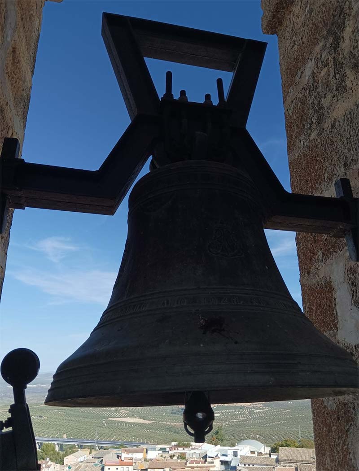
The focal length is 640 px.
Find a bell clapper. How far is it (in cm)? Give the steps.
Pixel: (198, 415)
Edge pixels: (196, 391), (200, 442)
Span in pixels = sqrt((200 - 196)^2 + (442 - 391)^2) = 51 px
Actual span: about 14.7 cm
Depth = focal length * actual span / span in pixels = 640 * 14.7 / 51 = 184.5 cm
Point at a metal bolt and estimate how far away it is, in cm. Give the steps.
Pixel: (168, 86)
Edge pixels: (168, 70), (168, 99)
Span in pixels = 99 - 70 = 29 px
Actual span: about 9.8 cm
Depth = focal length * actual span / span in pixels = 640 * 9.8 / 29 = 216.3 cm
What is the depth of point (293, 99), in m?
2.85
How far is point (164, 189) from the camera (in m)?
2.07
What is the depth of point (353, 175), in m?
2.31
